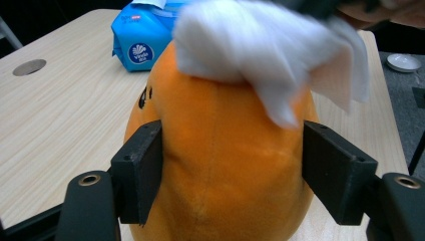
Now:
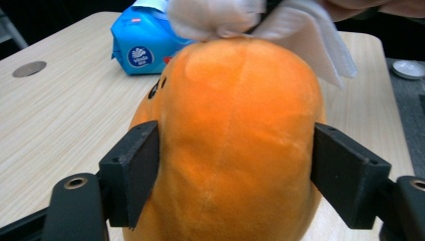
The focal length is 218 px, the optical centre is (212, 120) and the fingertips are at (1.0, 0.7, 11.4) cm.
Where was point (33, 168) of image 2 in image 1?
[40, 163]
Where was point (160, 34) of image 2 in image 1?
[160, 31]
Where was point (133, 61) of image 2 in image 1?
[134, 58]
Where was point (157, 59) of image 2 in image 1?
[157, 55]
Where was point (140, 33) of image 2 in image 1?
[140, 30]
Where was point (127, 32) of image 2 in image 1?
[127, 29]
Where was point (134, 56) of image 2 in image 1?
[135, 53]
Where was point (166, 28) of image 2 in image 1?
[166, 25]
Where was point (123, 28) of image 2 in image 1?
[123, 25]
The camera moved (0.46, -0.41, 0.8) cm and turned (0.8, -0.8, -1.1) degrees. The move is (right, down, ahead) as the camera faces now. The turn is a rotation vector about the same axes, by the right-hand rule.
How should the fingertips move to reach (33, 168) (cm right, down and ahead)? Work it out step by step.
Match in image 1: (40, 163)
Lens distortion: small, but the shift is too small to rely on once the turn is undone
Depth by eye ≈ 21.4 cm
Right of the camera ≈ -17.8 cm
Down from the camera ≈ 4.7 cm
Offset = (right, down, depth) - fingertips = (-17.8, 4.7, 21.4) - (1.0, 0.7, 11.4) = (-18.8, 4.0, 10.0) cm
Would the fingertips close on that exact spot? no
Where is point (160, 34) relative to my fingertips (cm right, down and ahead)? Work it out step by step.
Match in image 1: (160, 31)
Lens distortion: small
Without the rotation = (160, 31) rotated by (-0.8, 0.8, 1.1) degrees = (165, 34)
Parallax in x = 165 - 160 = 5 px, too small to triangulate
Depth by eye ≈ 27.2 cm
Right of the camera = (x - centre x) × depth / focal length = (160 - 212) × 27.2 / 218 = -6.5 cm
Down from the camera = (y - centre y) × depth / focal length = (34 - 120) × 27.2 / 218 = -10.7 cm
Offset = (right, down, depth) - fingertips = (-6.5, -10.7, 27.2) - (1.0, 0.7, 11.4) = (-7.5, -11.4, 15.8) cm
Would the fingertips close on that exact spot? no
